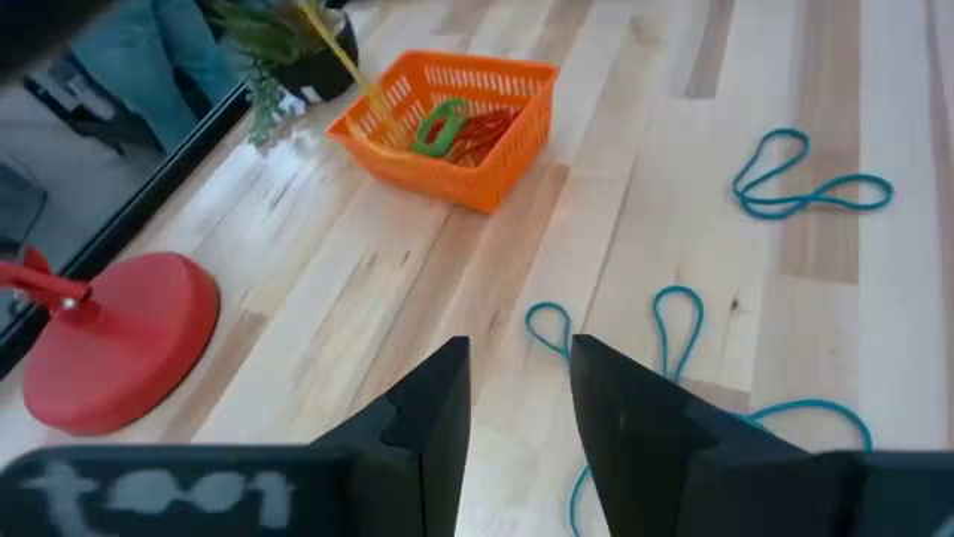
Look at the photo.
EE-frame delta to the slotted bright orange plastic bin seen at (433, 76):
left by 5.2 centimeters, then up by 7.3 centimeters, then forward by 35.5 centimeters
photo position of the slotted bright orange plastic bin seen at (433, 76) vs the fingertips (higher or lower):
higher
